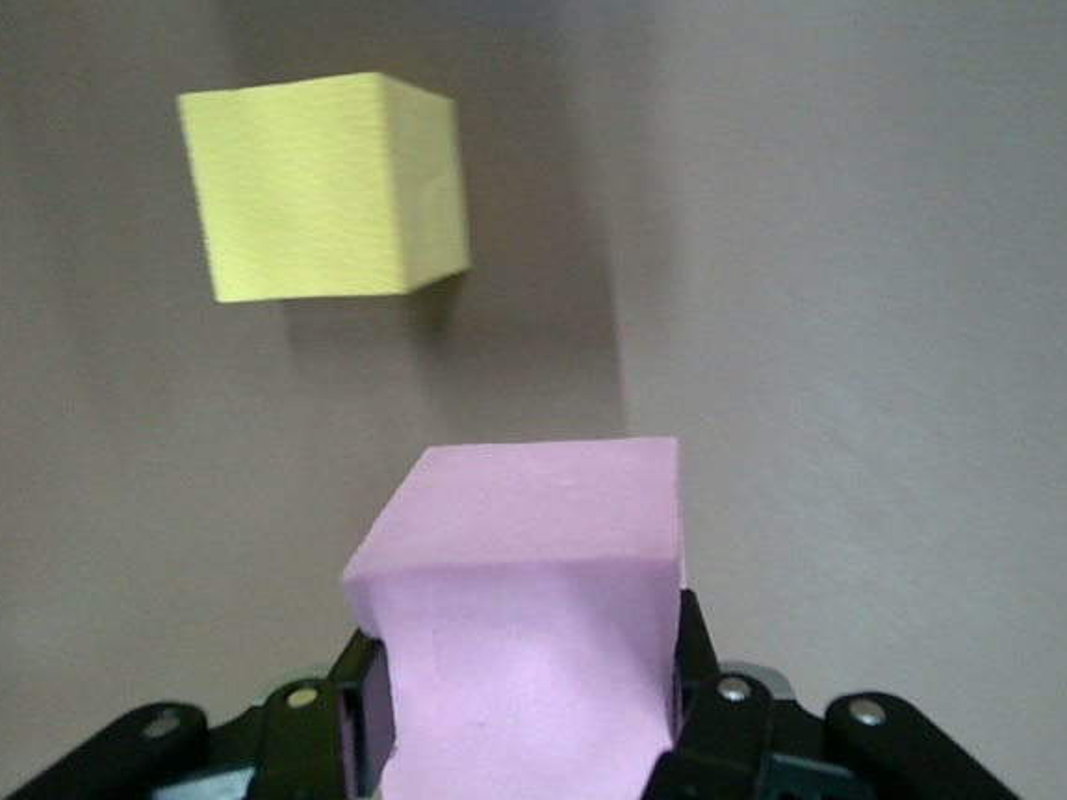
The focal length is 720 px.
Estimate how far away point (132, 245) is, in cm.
27.6
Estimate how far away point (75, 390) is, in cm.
29.6
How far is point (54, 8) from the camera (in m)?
0.259
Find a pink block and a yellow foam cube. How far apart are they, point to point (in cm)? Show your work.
Pink block: at (513, 576), depth: about 12.5 cm
Yellow foam cube: at (327, 179), depth: about 19.0 cm
Difference across the image: about 10.2 cm
Depth difference = 19.0 - 12.5 = 6.5 cm
Total distance = sqrt(difference across the image^2 + depth difference^2) = sqrt(10.2^2 + 6.5^2) = 12.1 cm
